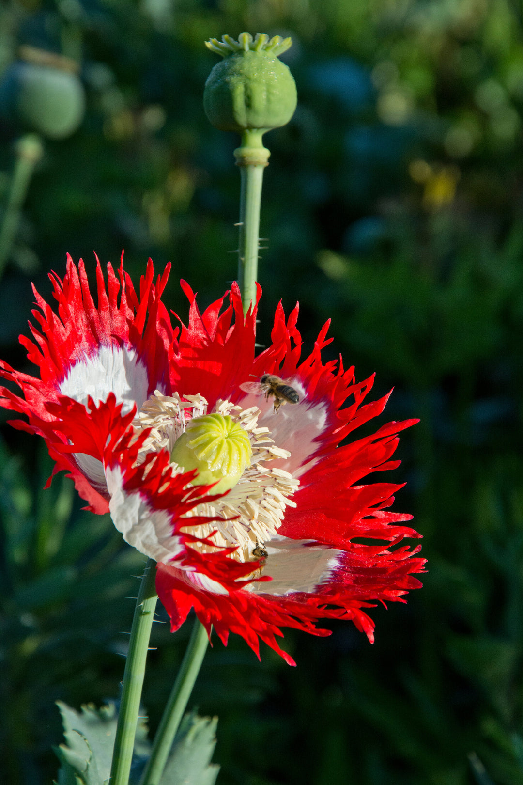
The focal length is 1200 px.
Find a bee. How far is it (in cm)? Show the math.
Position in the image: (272, 390)
Opposite edges: (244, 382), (299, 398)
Apparent size = √((299 − 244)² + (398 − 382)²) = 57 px
True size ≈ 1.5 cm
Distance from the camera = focal length × true size / apparent size = 1200 × 1.5 / 57 = 31.6 cm
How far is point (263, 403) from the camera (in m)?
0.33
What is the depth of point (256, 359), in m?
0.33
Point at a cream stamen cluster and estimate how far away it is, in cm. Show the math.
Position in the image: (250, 489)
Opposite edges: (156, 390), (273, 533)
Apparent size = √((273 − 156)² + (533 − 390)²) = 185 px
True size ≈ 4.9 cm
Distance from the camera = focal length × true size / apparent size = 1200 × 4.9 / 185 = 31.8 cm
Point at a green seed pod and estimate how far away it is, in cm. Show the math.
Position in the image: (249, 84)
Opposite edges: (244, 130), (258, 33)
Apparent size = √((258 − 244)² + (130 − 33)²) = 98 px
True size ≈ 2.3 cm
Distance from the camera = focal length × true size / apparent size = 1200 × 2.3 / 98 = 28.2 cm
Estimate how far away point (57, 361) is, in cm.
29.6
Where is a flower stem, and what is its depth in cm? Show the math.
Position in the image: (250, 209)
Opposite edges: (245, 312), (253, 129)
Apparent size = √((253 − 245)² + (312 − 129)²) = 183 px
True size ≈ 4.4 cm
Distance from the camera = focal length × true size / apparent size = 1200 × 4.4 / 183 = 28.9 cm
